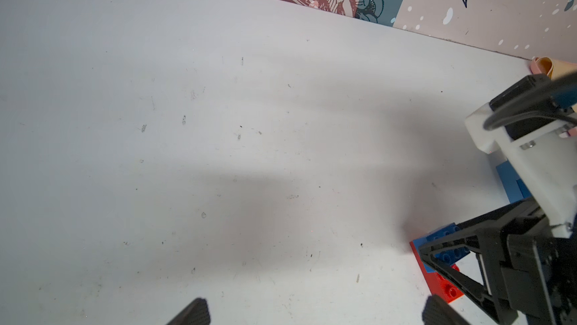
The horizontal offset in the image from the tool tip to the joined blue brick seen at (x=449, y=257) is 5.3 inches to the right.
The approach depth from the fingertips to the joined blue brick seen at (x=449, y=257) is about 4.1 inches.
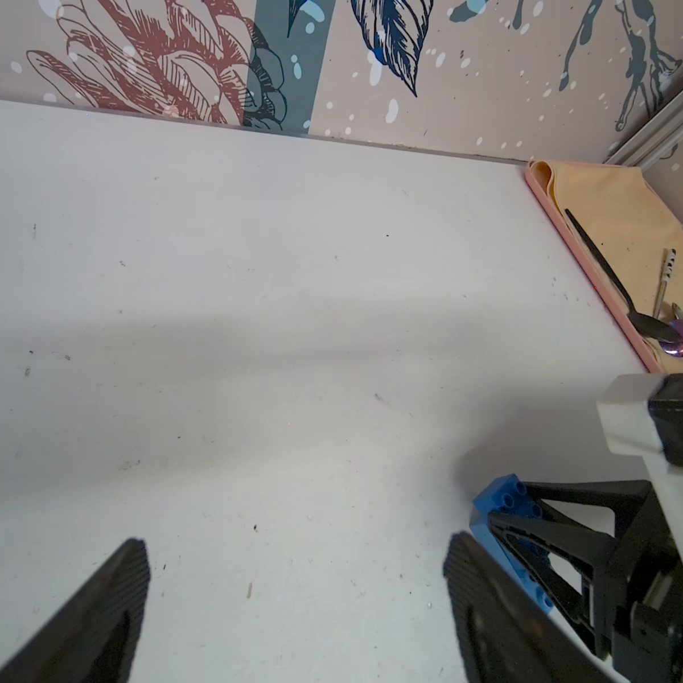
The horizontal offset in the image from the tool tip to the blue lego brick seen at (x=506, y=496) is 5.6 inches to the right.
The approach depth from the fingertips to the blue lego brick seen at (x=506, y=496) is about 4.7 inches.
